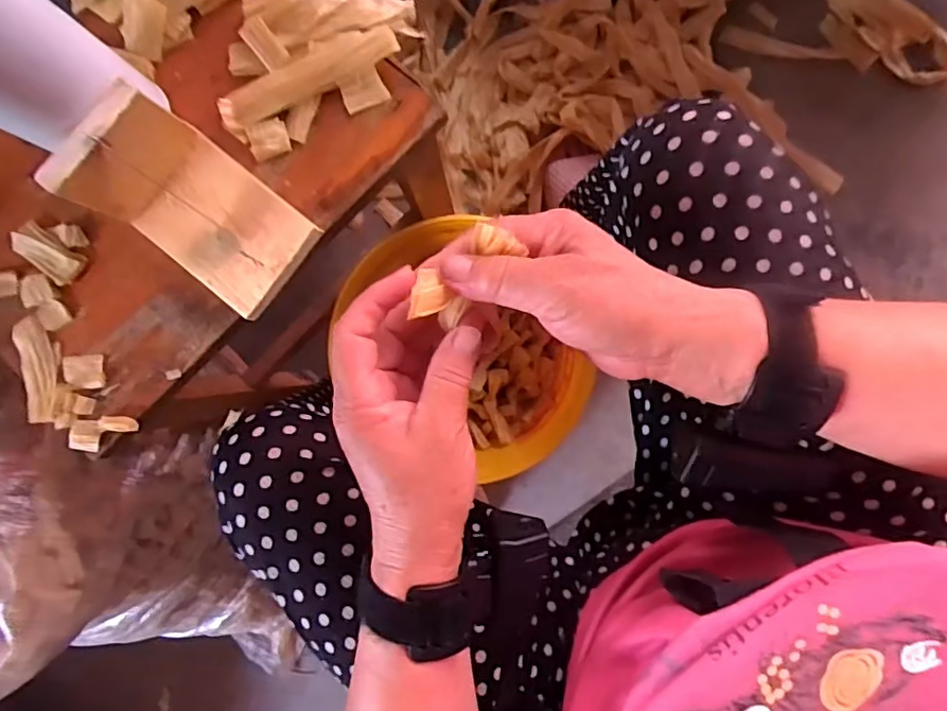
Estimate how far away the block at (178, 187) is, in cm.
37.8
